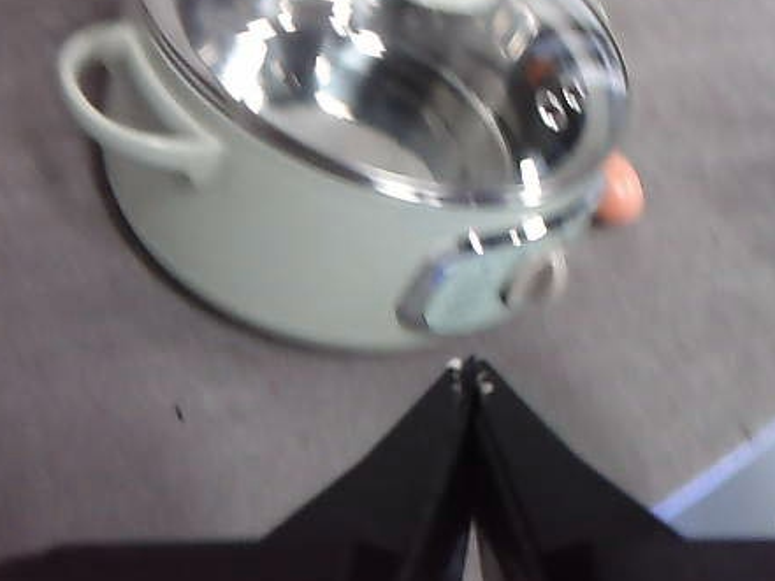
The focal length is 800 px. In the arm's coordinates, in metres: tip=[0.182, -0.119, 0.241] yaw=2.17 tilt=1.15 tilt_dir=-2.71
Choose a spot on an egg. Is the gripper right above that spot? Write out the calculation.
Egg: at (619, 190)
Spot straight below the gripper: below the picture
Offset right in the picture ~ 0.188 m
Offset up in the picture ~ 0.320 m
Picture right, in the arm's axes = (cos(yaw), sin(yaw)) = (cos(2.17), sin(2.17)) = (-0.564, 0.826)
Picture up, in the arm's axes = (-sin(yaw), cos(yaw)) = (-0.826, -0.564)
Move = offset right * picture right + offset up * picture up = 0.188 * (-0.564, 0.826) + 0.320 * (-0.826, -0.564) = (-0.370, -0.025) m
Goal = tip + move = (0.182, -0.119) + (-0.370, -0.025) = (-0.188, -0.144) m
Distance to move = sqrt((-0.370)**2 + (-0.025)**2) = 0.371 m
Lined up (within 0.02 m)? 0.371 >= 0.02, so no
